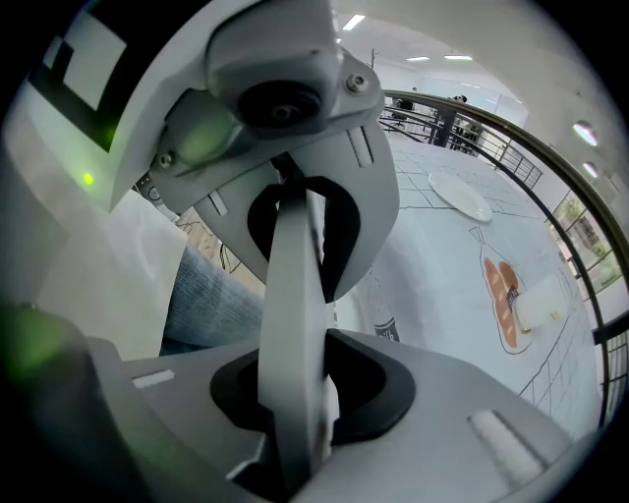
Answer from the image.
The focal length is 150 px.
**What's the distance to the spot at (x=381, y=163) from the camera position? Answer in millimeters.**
~63 millimeters

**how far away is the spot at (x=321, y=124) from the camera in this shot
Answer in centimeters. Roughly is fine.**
~5 centimeters

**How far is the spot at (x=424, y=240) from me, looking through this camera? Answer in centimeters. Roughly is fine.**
~16 centimeters

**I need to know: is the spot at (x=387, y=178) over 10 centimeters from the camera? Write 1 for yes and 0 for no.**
0

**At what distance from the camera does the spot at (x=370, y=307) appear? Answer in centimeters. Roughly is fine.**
~25 centimeters

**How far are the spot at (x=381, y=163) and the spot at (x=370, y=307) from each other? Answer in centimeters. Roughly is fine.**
~24 centimeters

